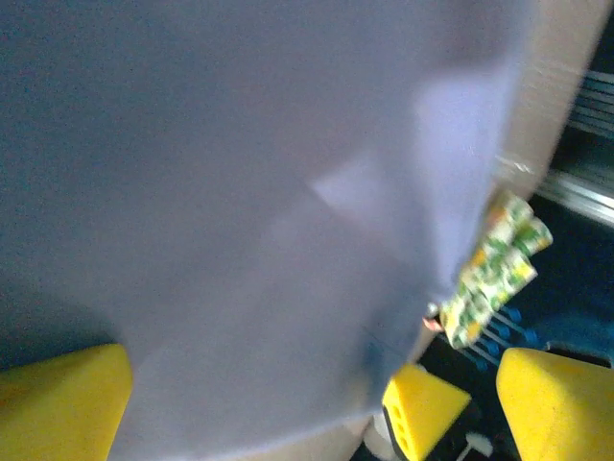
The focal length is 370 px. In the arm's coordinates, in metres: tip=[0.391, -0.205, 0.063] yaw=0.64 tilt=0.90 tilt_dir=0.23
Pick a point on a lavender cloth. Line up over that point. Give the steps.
Lavender cloth: at (244, 186)
Where the gripper would land: (193, 266)
Offset right in the image ~ 0.024 m
Offset up in the image ~ 0.017 m
Image right, in the arm's axes = (cos(yaw), sin(yaw)) = (cos(0.64), sin(0.64)) = (0.802, 0.597)
Image up, in the arm's axes = (-sin(yaw), cos(yaw)) = (-0.597, 0.802)
Move = offset right * image right + offset up * image up = 0.024 * (0.802, 0.597) + 0.017 * (-0.597, 0.802) = (0.009, 0.028) m
Goal = tip + move = (0.391, -0.205) + (0.009, 0.028) = (0.400, -0.177) m
Length of the move = sqrt(0.009**2 + 0.028**2) = 0.029 m
Lined up before the move (within 0.02 m)? 0.029 >= 0.02, so no
